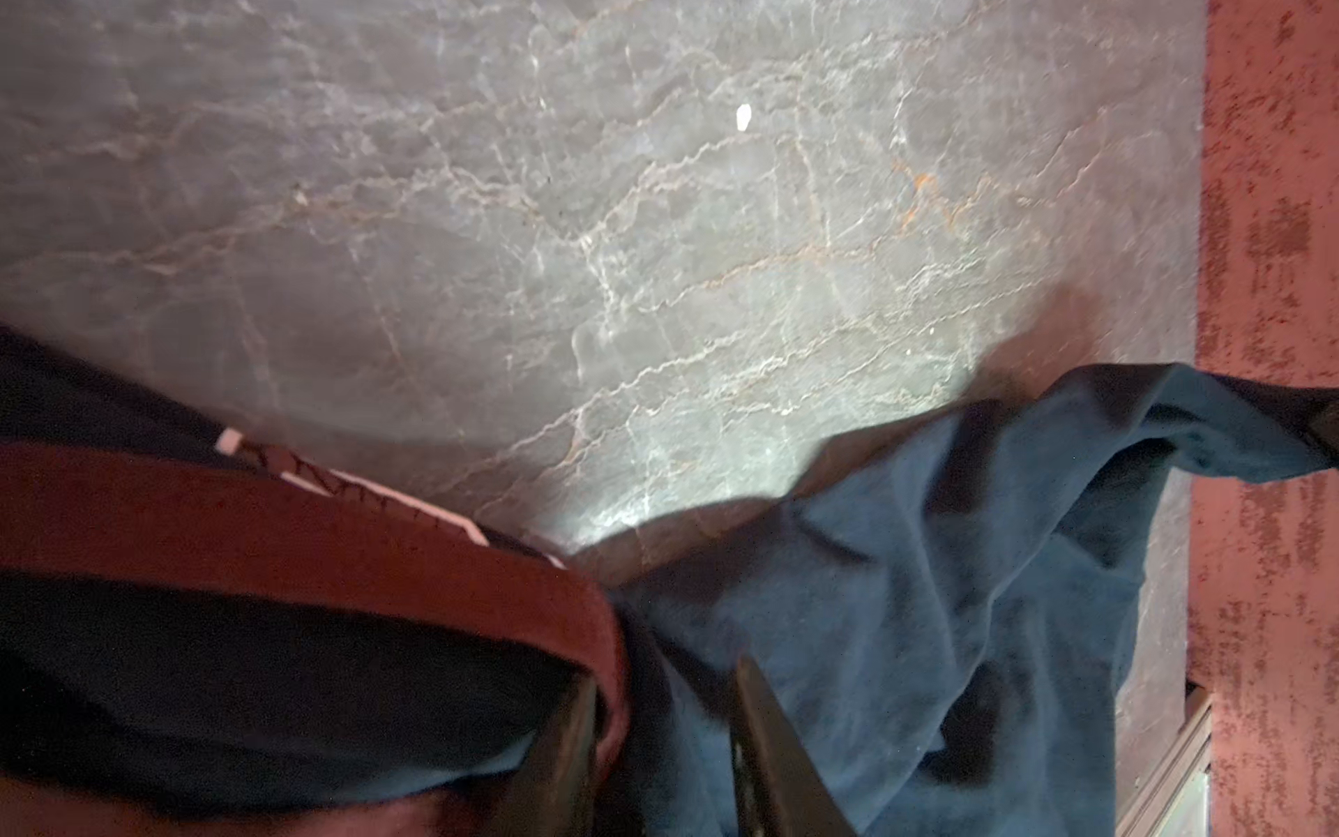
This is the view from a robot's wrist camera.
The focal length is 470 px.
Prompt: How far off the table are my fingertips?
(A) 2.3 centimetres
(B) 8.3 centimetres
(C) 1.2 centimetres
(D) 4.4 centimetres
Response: (D) 4.4 centimetres

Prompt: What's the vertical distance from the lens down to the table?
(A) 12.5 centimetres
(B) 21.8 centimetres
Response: (A) 12.5 centimetres

